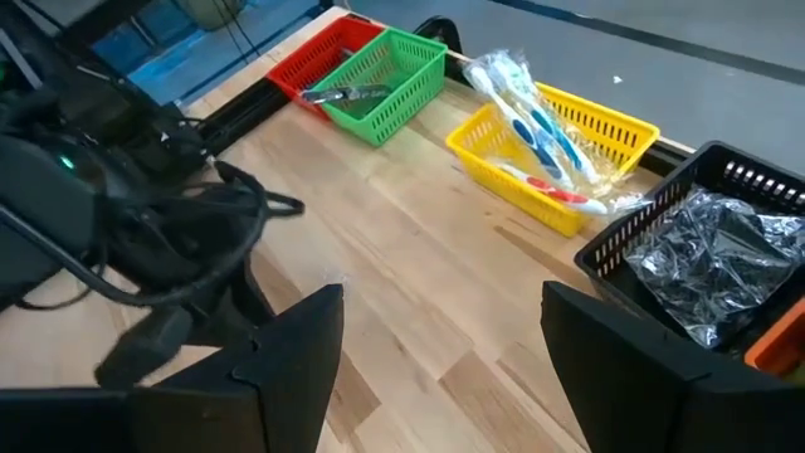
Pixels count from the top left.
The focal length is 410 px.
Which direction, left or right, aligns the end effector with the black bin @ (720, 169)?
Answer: Right
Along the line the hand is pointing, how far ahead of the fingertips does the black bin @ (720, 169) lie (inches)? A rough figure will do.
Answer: 9 in
